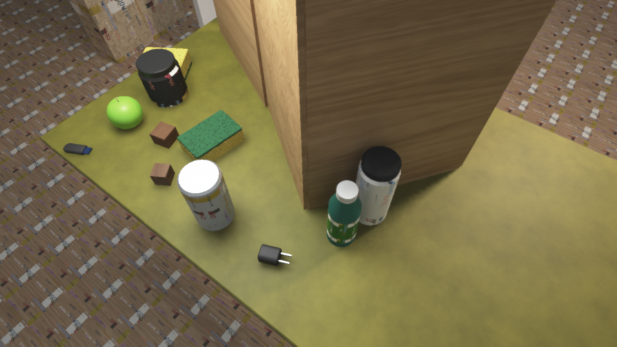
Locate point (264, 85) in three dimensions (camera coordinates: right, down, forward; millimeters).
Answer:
(-88, -176, 741)

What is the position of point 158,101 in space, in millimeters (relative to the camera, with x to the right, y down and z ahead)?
(-312, -150, 776)

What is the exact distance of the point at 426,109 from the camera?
0.520 meters

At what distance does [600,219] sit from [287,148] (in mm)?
552

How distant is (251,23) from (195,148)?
24.3cm

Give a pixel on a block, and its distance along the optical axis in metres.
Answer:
(164, 135), 0.714 metres

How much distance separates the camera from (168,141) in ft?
2.370

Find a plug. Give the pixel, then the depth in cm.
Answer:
[77, 149], 72.2 cm

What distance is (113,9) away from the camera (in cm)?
209.0

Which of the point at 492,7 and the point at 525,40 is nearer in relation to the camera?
the point at 492,7

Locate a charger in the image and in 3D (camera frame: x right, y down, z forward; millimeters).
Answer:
[271, 255], at (-58, 129, 583)

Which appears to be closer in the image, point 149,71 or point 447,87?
point 447,87

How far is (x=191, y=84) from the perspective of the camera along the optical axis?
0.837 meters

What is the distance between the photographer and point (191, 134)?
2.308ft

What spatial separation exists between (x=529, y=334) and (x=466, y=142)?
11.95 inches

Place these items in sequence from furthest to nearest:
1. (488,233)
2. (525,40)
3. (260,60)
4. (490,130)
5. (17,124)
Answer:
1. (17,124)
2. (490,130)
3. (260,60)
4. (488,233)
5. (525,40)

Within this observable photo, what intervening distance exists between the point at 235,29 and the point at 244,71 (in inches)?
4.43

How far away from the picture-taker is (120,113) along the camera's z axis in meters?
0.717

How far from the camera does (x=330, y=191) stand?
0.624 metres

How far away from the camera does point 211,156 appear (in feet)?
2.298
